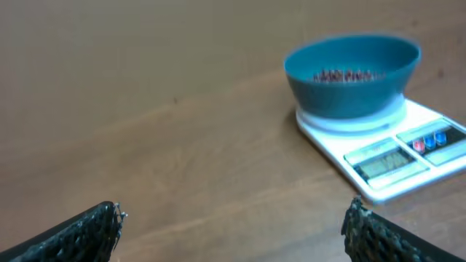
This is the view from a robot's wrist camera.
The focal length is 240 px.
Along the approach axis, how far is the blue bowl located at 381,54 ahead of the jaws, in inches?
11.7 in

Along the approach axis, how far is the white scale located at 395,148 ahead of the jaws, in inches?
6.6 in

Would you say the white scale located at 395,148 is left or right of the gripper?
right

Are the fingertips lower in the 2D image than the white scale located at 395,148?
yes

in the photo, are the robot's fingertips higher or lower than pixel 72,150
lower

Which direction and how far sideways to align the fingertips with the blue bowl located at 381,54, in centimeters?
right: 22.1 cm

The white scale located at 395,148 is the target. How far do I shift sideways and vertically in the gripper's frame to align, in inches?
right: 7.4 in; down: 2.6 in

